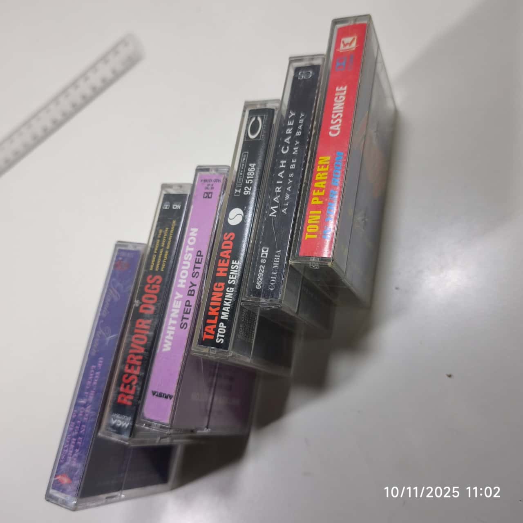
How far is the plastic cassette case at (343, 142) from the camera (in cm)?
21.2
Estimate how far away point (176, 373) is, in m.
0.207
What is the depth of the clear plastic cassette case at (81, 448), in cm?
22.4
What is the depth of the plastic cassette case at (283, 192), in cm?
21.5
